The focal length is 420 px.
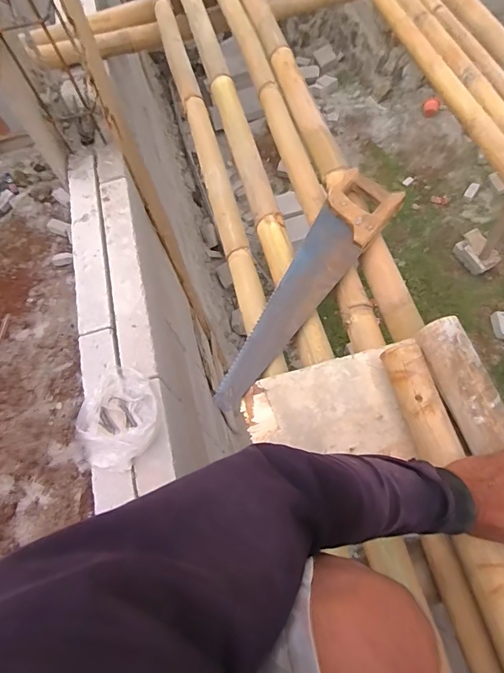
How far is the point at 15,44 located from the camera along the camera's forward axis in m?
1.160

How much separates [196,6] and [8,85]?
25.18 inches

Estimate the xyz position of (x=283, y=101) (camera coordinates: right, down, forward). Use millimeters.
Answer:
(73, -558, 998)

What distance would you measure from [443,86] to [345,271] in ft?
2.386

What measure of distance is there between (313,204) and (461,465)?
557 mm

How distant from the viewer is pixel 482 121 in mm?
980

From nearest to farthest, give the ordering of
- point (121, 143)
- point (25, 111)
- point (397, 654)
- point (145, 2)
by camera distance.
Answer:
point (397, 654)
point (25, 111)
point (121, 143)
point (145, 2)

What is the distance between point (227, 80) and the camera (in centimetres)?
104.0

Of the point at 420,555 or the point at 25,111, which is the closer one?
the point at 420,555

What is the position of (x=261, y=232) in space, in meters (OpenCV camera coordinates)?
(0.018, -0.206, 0.833)

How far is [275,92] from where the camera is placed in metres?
1.017

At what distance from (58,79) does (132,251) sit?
678mm

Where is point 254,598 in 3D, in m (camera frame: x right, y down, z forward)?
(0.001, 0.135, 0.219)

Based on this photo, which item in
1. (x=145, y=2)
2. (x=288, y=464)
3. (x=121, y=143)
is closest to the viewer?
(x=288, y=464)

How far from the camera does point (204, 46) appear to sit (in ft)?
3.698

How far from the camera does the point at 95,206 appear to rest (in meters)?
1.112

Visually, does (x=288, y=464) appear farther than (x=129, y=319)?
No

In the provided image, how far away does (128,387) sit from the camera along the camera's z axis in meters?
0.840

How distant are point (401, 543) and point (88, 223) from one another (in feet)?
3.230

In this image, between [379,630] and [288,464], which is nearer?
[379,630]

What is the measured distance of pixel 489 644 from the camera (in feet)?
1.643

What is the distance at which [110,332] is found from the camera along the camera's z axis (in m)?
0.920

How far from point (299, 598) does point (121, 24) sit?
166.6 cm
